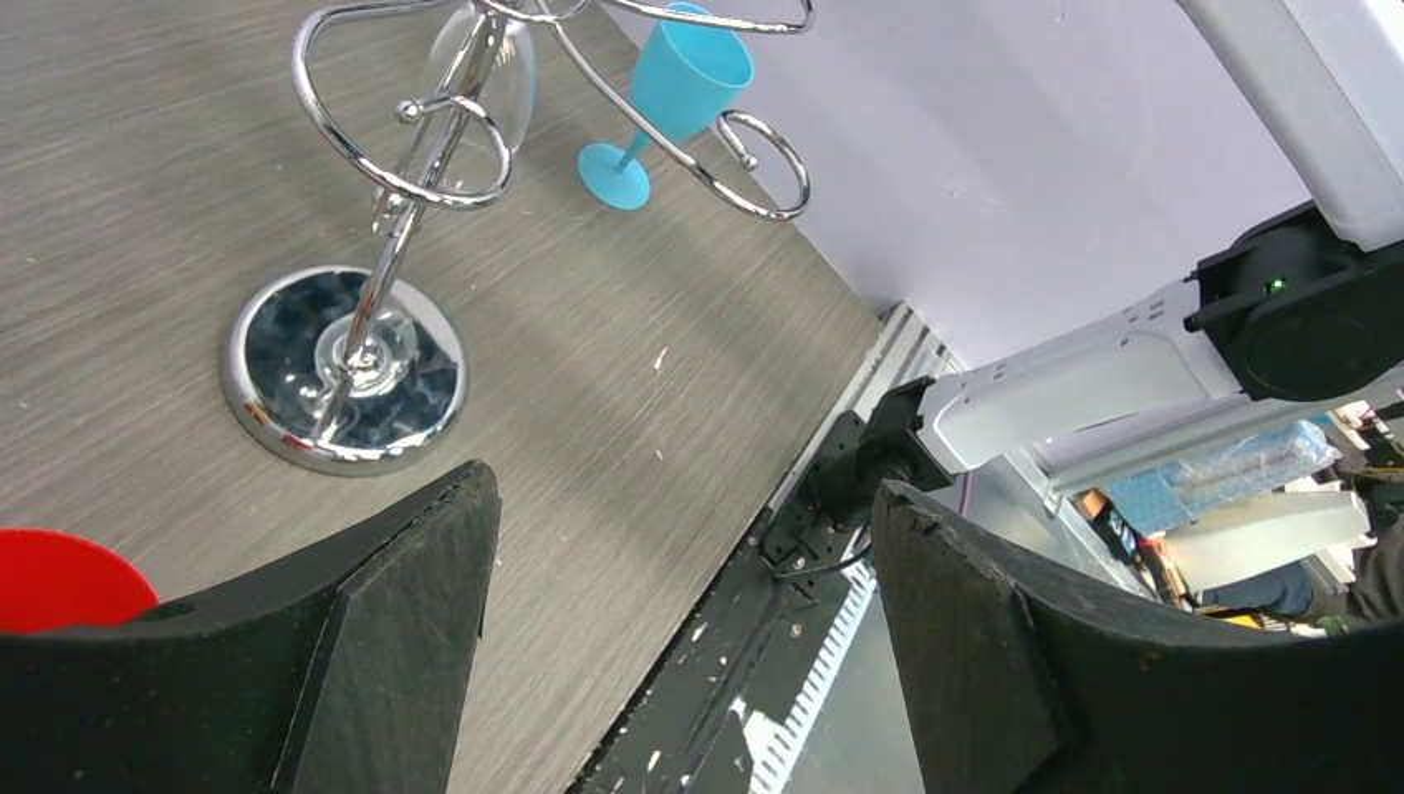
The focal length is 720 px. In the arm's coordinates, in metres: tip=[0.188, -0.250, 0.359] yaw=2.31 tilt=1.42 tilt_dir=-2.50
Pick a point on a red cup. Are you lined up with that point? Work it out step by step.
Red cup: pixel (70, 586)
Spot straight below the gripper: (376, 690)
Error right in the image: about -0.129 m
Error up in the image: about 0.011 m
Image right, in the arm's axes = (cos(yaw), sin(yaw)) = (cos(2.31), sin(2.31)) = (-0.674, 0.739)
Image up, in the arm's axes = (-sin(yaw), cos(yaw)) = (-0.739, -0.674)
Move = error right * image right + error up * image up = -0.129 * (-0.674, 0.739) + 0.011 * (-0.739, -0.674) = (0.079, -0.103) m
New position = tip + move = (0.188, -0.250) + (0.079, -0.103) = (0.267, -0.353) m
Distance to move = sqrt(0.079^2 + (-0.103)^2) = 0.130 m
Lined up (within 0.02 m)? 0.130 >= 0.02, so no
